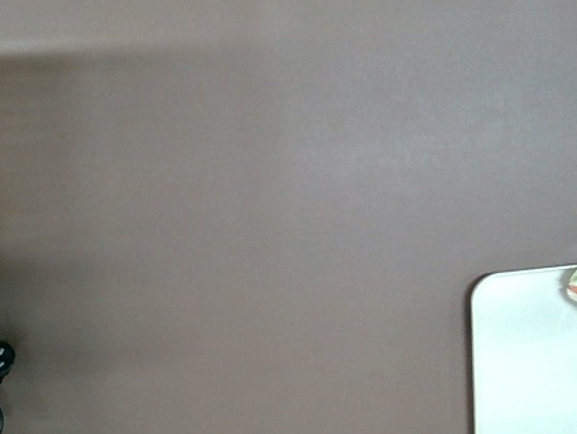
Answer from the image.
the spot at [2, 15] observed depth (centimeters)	54.5
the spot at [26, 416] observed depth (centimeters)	57.5
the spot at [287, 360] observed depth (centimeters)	60.9
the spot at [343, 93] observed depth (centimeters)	59.6
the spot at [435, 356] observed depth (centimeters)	63.0
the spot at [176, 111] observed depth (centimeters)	57.6
